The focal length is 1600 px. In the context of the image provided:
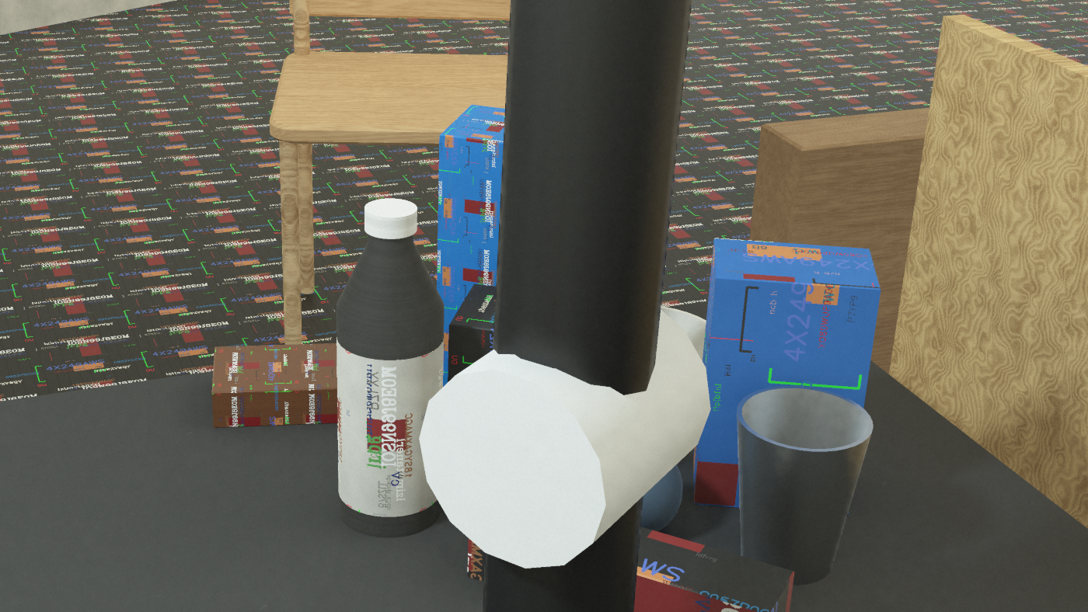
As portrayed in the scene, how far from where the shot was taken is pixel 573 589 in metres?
0.71

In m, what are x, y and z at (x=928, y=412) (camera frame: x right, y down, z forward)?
(0.275, 0.076, 1.142)

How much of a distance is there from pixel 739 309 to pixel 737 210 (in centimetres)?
255.9

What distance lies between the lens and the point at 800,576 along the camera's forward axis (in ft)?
3.07

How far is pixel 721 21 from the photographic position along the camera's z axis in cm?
494.9

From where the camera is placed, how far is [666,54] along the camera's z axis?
61.7cm

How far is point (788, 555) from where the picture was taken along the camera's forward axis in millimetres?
928

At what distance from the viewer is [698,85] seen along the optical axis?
14.165 feet

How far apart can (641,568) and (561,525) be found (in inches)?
8.78

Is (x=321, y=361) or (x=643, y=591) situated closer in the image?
(x=643, y=591)

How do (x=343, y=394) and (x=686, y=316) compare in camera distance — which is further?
(x=686, y=316)

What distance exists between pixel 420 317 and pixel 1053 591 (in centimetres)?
40.7

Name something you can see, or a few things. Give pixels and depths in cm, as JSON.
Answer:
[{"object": "cup", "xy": [798, 481], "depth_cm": 90.0}, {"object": "bottle", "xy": [387, 377], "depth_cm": 92.0}]

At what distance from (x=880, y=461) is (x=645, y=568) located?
0.26 m

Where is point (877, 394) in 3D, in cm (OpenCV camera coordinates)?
(24.3, 6.4, 116.5)

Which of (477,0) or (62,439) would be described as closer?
(62,439)

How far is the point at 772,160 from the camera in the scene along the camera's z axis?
7.321 ft

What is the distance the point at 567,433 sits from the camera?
0.65 m
